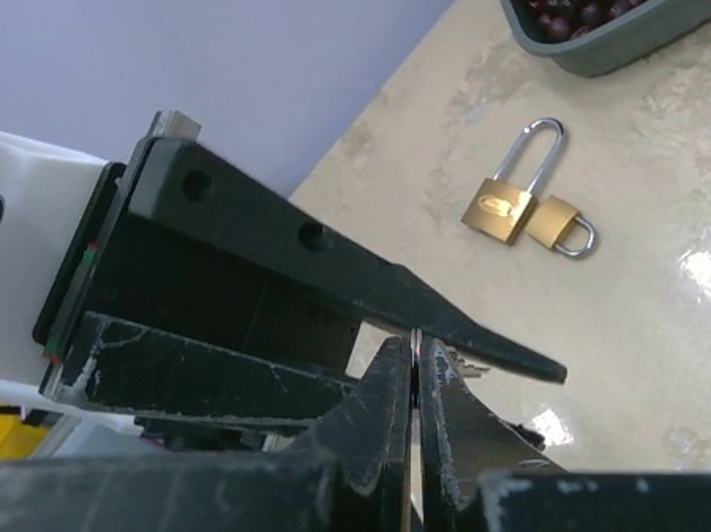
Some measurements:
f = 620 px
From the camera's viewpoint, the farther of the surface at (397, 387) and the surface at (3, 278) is the surface at (3, 278).
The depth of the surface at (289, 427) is 16.3 centimetres.
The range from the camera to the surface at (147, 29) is 64.2 centimetres.
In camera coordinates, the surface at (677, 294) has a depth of 39.3 centimetres.
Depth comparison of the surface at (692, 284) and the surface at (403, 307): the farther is the surface at (692, 284).
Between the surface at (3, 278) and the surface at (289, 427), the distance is 7.7 centimetres.
